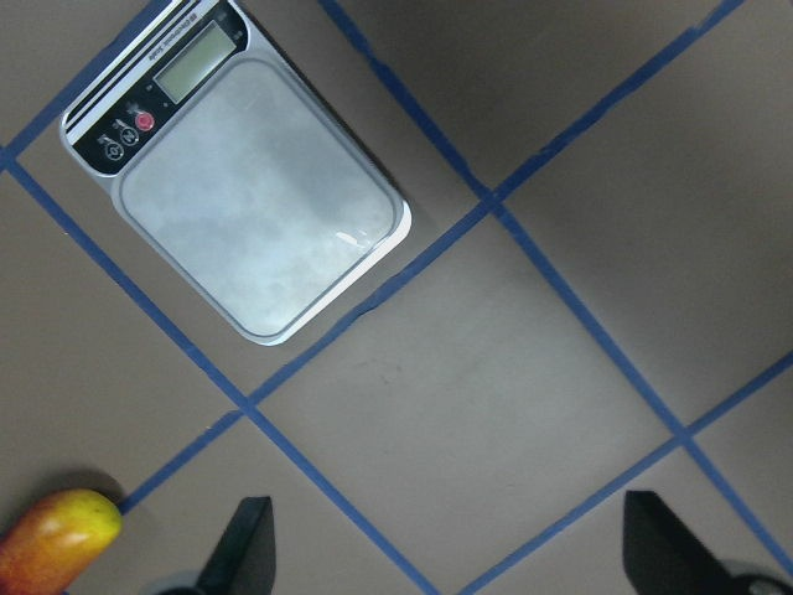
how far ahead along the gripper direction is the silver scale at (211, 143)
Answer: The silver scale at (211, 143) is 0.214 m ahead.
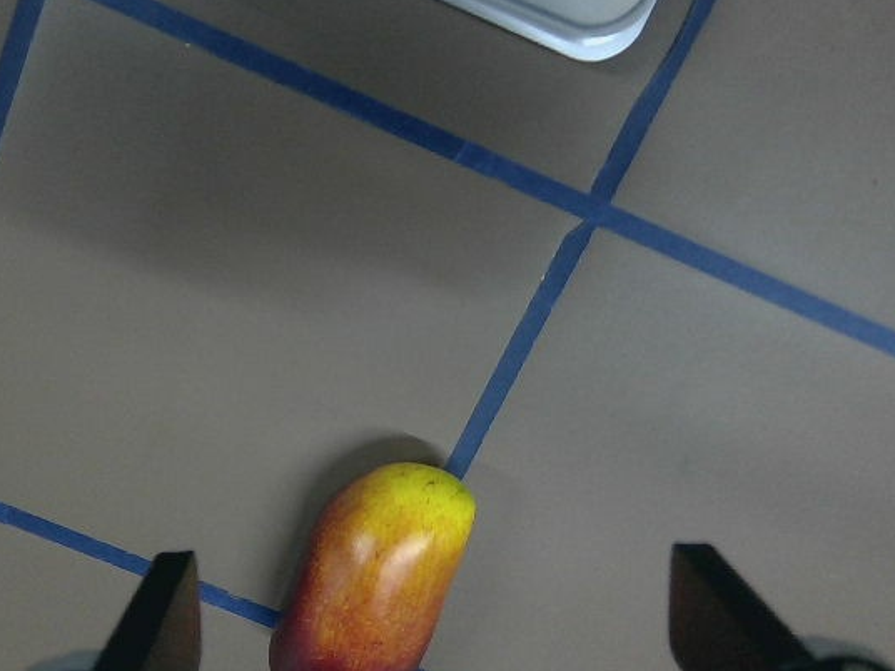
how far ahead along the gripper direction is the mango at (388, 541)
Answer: The mango at (388, 541) is 0.133 m ahead.
